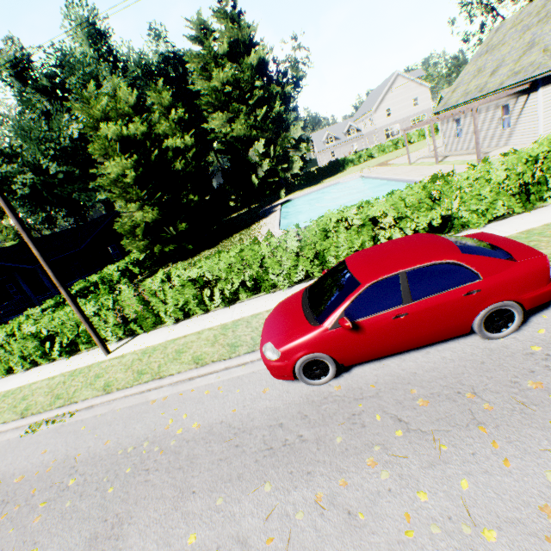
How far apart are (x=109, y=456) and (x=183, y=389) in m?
1.69

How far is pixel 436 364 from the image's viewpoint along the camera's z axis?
14.6 feet

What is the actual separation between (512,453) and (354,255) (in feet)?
11.6

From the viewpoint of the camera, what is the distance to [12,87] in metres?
32.3

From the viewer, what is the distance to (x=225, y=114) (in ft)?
116

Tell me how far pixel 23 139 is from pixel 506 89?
41625mm

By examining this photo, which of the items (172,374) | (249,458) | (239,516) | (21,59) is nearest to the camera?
(239,516)

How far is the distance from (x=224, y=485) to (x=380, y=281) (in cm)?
375

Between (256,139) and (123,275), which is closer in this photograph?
(123,275)

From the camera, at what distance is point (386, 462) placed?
3.38 metres

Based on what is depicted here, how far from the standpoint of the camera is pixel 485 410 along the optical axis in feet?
11.6

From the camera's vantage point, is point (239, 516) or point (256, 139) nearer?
point (239, 516)

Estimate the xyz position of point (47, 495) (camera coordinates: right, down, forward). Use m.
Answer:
(-3.95, 3.82, 4.78)

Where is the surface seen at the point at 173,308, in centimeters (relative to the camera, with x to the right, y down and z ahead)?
(-346, 112, 934)

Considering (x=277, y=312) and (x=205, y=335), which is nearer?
(x=277, y=312)

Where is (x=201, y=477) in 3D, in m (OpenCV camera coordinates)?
(-1.10, 2.99, 4.07)

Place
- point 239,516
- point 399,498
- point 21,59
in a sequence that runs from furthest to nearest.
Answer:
point 21,59, point 239,516, point 399,498

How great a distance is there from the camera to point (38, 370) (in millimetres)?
10227

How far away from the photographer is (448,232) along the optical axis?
887 cm

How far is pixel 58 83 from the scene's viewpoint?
30.5 meters

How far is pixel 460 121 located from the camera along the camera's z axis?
70.7 ft

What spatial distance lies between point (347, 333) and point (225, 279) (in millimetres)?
6256

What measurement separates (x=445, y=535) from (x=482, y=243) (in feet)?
13.8
